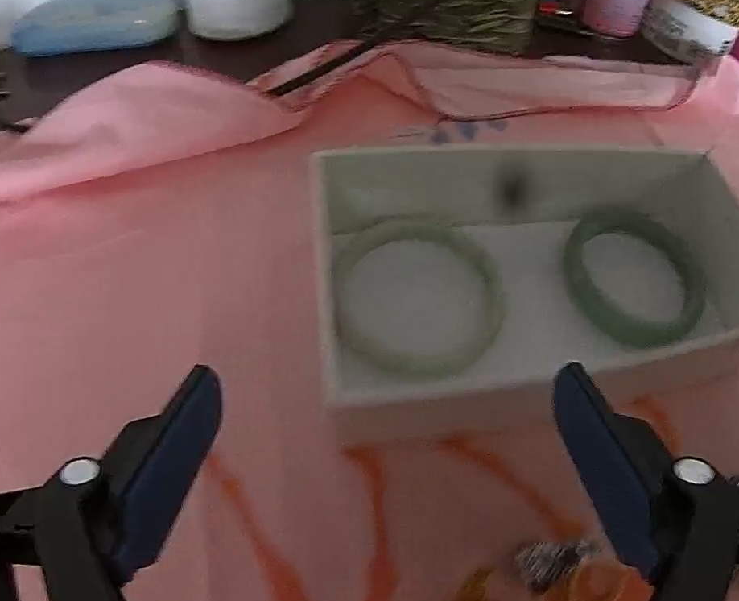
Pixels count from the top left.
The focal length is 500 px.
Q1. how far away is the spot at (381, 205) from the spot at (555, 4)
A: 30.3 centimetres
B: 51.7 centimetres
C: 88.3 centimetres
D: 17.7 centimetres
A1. A

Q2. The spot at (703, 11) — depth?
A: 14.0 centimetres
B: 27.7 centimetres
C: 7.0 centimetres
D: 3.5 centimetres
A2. B

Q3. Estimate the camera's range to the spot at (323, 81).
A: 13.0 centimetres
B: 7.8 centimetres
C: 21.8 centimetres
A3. C

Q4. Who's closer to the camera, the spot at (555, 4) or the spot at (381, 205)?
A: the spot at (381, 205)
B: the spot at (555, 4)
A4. A

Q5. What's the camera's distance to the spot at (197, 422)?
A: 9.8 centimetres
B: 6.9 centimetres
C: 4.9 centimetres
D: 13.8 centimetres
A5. A

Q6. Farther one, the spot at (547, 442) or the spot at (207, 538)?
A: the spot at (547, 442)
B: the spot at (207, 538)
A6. A

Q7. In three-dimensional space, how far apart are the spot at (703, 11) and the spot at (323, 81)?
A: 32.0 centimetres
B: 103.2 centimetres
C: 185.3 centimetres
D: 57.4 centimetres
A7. A

